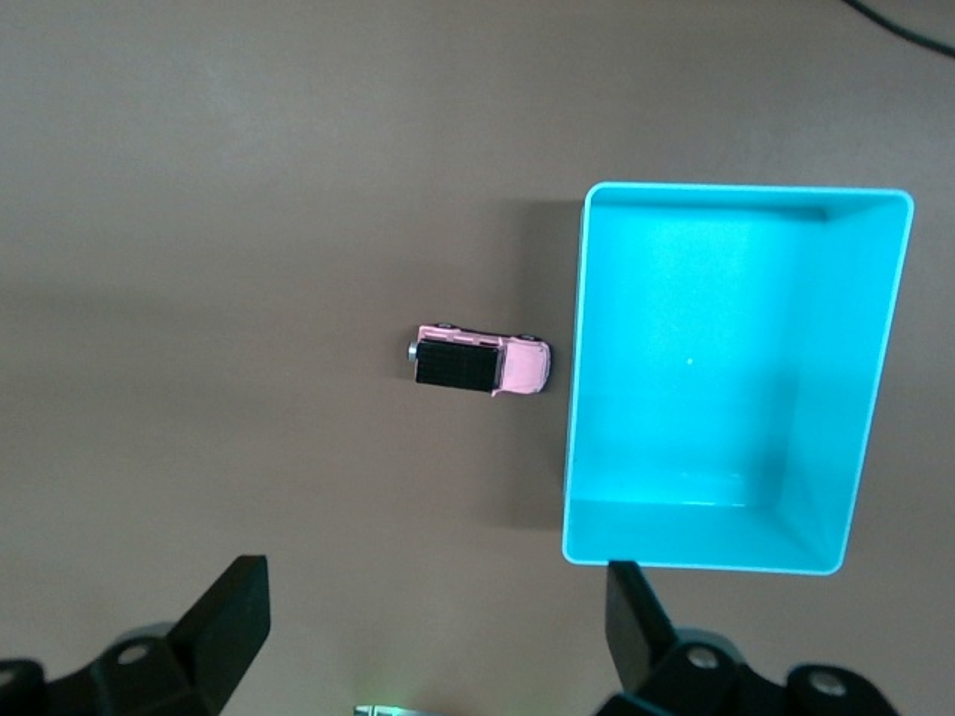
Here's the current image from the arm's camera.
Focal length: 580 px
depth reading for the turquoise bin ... 53.7 centimetres
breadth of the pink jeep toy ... 5.3 centimetres
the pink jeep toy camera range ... 51.5 centimetres
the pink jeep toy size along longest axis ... 12.7 centimetres
